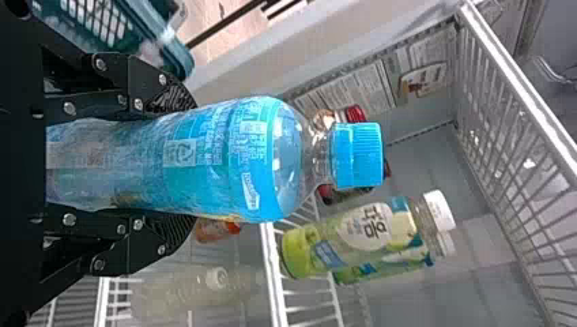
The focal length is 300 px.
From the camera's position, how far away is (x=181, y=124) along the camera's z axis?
0.139 metres

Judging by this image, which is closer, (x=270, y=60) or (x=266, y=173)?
(x=266, y=173)

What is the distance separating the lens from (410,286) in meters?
0.547

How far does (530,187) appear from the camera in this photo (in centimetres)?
34.5

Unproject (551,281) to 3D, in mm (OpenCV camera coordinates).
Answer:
(368, 170, 418)

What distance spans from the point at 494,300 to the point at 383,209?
363 millimetres

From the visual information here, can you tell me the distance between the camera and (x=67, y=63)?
106 millimetres

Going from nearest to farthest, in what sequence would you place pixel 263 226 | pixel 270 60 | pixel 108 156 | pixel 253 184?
pixel 253 184
pixel 108 156
pixel 263 226
pixel 270 60

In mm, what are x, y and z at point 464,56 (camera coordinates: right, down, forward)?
(224, -138, 382)

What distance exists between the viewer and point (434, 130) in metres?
0.613

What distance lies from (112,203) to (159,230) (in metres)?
0.032

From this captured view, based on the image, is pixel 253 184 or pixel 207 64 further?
pixel 207 64

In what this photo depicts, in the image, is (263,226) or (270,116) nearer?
(270,116)

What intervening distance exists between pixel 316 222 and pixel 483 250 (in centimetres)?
37.0

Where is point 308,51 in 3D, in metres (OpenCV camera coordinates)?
(0.019, -0.140, 0.372)

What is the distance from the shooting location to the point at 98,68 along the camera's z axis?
11.4cm

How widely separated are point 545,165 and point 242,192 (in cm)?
31.8

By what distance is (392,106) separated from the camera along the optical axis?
51.4 cm

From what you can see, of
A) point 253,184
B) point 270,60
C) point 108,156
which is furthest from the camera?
point 270,60

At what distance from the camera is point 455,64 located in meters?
0.436

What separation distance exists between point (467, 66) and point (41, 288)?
45.4 centimetres

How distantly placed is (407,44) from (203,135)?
0.353 m

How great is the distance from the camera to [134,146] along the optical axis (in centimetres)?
14.3
